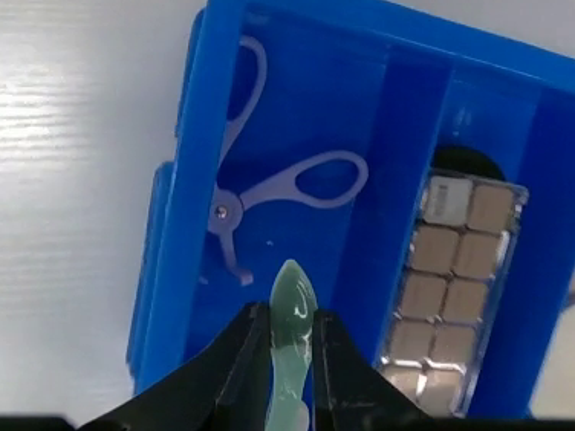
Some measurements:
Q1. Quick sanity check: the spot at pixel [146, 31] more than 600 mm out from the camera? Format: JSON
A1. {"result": false}

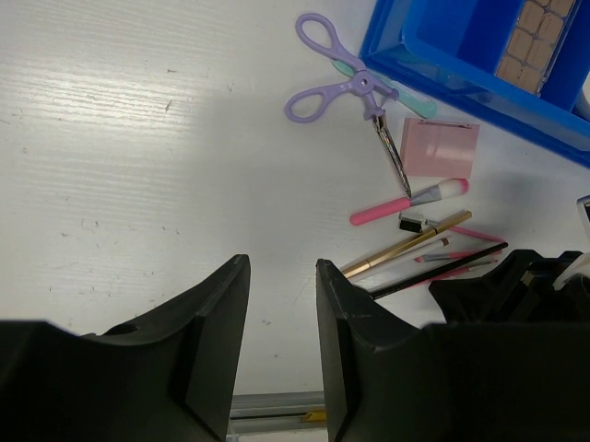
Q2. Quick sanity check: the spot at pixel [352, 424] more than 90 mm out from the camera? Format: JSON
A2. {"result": false}

